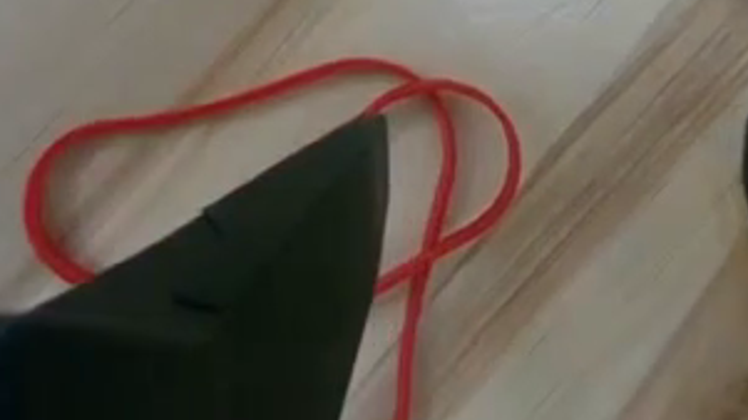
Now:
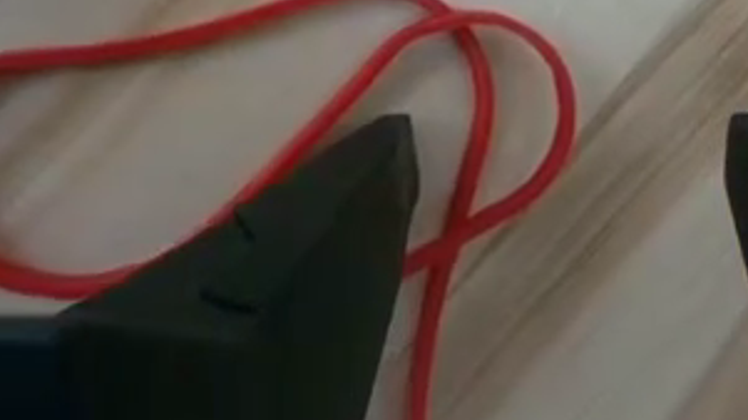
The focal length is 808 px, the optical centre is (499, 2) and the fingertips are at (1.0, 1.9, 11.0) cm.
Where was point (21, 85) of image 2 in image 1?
[101, 148]
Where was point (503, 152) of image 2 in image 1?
[467, 188]
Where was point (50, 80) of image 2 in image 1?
[121, 144]
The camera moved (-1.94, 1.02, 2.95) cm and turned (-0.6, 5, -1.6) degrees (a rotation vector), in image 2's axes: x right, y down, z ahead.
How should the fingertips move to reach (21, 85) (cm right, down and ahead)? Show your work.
Match in image 1: (101, 148)
Lens distortion: small
Corrected for the turn = (101, 148) rotated by (0.6, -5, 1.6) degrees = (6, 134)
Disparity in y = 134 − 85 = 49 px
Pixels from centre = 134 − 2 = 132 px
Depth = (focal length × move down − pixels from centre × move ahead) ÷ disparity = (808 × 1.02 − 132 × 2.95) ÷ 49 = (824.16 − 389.4) ÷ 49 = 434.76 ÷ 49 = 8.9 cm
Right of the camera = (x − centre x) × depth ÷ focal length = (21 − 499) × 8.9 ÷ 808 = -5.3 cm
Down from the camera = (y − centre y) × depth ÷ focal length = (85 − 2) × 8.9 ÷ 808 = 0.9 cm
From the fingertips = (right, down, depth) − fingertips = (-5.3, 0.9, 8.9) − (1.0, 1.9, 11.0) = (-6.3, -1.0, -2.1) cm
Would closing now pinch that exact spot? no
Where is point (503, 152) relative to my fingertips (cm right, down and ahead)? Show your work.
Match in image 1: (467, 188)
Lens distortion: small
Corrected for the turn = (467, 188) rotated by (0.6, -5, 1.6) degrees = (391, 179)
Disparity in x = 391 − 503 = -112 px
Pixels from centre = 391 − 499 = -108 px
Depth = (focal length × move right − pixels from centre × move ahead) ÷ disparity = (808 × (-1.94) − (-108) × 2.95) ÷ (-112) = (-1567.52 − (-318.6)) ÷ (-112) = -1248.92 ÷ (-112) = 11.2 cm
Right of the camera = (x − centre x) × depth ÷ focal length = (503 − 499) × 11.2 ÷ 808 = 0.1 cm
Down from the camera = (y − centre y) × depth ÷ focal length = (152 − 2) × 11.2 ÷ 808 = 2.1 cm
From the fingertips = (right, down, depth) − fingertips = (0.1, 2.1, 11.2) − (1.0, 1.9, 11.0) = (-0.9, 0.2, 0.2) cm
Would closing now pinch that exact spot? yes
